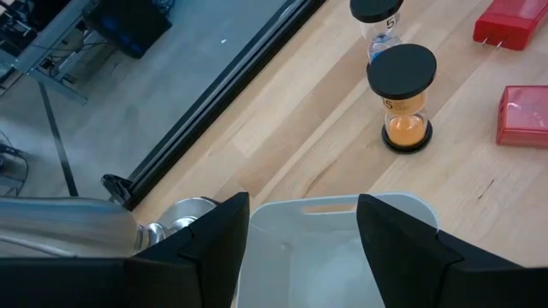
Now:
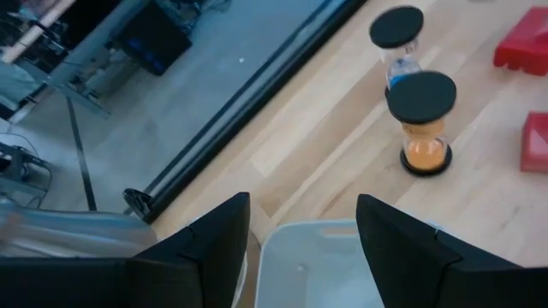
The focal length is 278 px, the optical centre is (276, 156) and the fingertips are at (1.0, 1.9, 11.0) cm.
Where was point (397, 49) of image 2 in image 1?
[379, 22]
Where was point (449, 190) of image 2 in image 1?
[429, 165]
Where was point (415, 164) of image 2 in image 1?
[396, 141]
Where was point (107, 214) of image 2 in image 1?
[90, 200]
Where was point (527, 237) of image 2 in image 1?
[502, 207]
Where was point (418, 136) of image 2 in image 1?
[399, 111]
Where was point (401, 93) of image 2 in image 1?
[382, 67]
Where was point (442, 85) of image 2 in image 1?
[422, 58]
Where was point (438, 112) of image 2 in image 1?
[419, 86]
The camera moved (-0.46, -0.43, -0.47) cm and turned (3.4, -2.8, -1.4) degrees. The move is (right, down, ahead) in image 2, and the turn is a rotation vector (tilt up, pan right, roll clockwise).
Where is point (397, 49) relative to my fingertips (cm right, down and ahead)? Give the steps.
In image 1: (379, 22)
Lens distortion: small
With the camera's turn undone = (379, 22) rotated by (-3.4, 2.8, 1.4) degrees = (395, 42)
Parallax in y = 42 - 49 = -7 px, too small to triangulate
Depth: about 24.8 cm
Right of the camera: about 10.9 cm
Down from the camera: about -9.7 cm
From the fingertips = (right, down, depth) - fingertips = (10.9, -9.7, 24.8) - (1.0, 1.9, 11.0) = (9.9, -11.6, 13.8) cm
Would closing now pinch that exact spot? no
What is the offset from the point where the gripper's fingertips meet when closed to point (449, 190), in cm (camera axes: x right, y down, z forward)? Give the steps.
In image 1: (429, 165)
Lens distortion: small
With the camera's turn undone = (429, 165) rotated by (-3.4, 2.8, 1.4) degrees = (447, 186)
Parallax in y = 186 - 190 = -4 px, too small to triangulate
Depth: about 25.5 cm
Right of the camera = (x - centre x) * depth / focal length = (449 - 276) * 25.5 / 278 = 15.9 cm
Down from the camera = (y - centre y) * depth / focal length = (190 - 156) * 25.5 / 278 = 3.1 cm
From the fingertips = (right, down, depth) - fingertips = (15.9, 3.1, 25.5) - (1.0, 1.9, 11.0) = (14.9, 1.2, 14.5) cm
Would closing now pinch that exact spot? no
